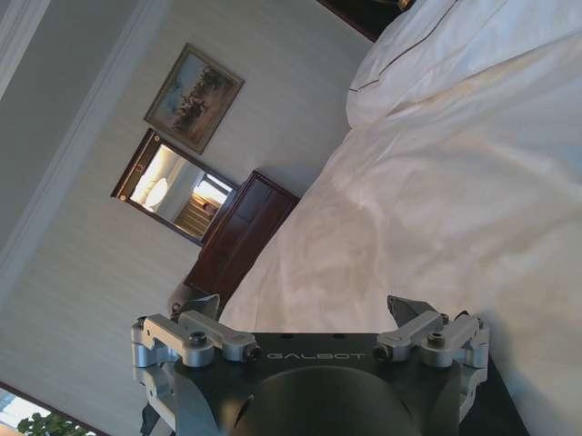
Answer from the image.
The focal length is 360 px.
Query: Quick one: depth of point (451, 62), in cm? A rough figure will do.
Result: 58
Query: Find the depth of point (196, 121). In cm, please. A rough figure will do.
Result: 330
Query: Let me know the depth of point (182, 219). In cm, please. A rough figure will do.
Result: 342
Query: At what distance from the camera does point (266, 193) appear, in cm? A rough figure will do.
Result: 299
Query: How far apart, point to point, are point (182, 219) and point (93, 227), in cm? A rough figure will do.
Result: 87
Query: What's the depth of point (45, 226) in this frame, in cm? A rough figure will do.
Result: 337
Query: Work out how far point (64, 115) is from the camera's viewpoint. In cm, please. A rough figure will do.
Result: 297
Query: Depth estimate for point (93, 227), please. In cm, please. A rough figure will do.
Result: 342
